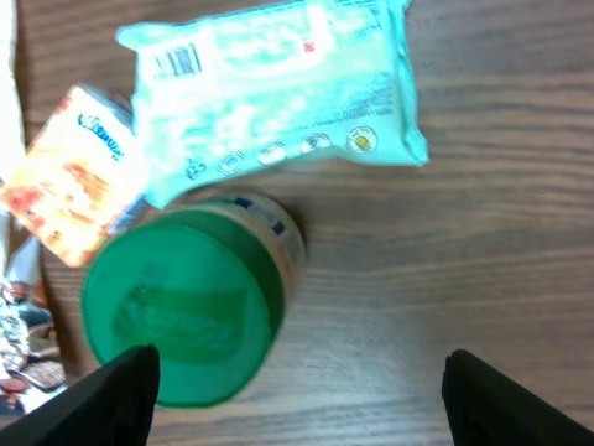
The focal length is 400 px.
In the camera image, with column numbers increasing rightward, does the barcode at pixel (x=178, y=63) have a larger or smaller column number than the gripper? smaller
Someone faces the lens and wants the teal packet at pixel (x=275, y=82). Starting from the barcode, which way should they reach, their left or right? left
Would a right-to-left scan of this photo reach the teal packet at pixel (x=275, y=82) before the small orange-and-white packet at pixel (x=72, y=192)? yes
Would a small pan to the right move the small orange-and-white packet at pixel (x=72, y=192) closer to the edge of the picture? yes
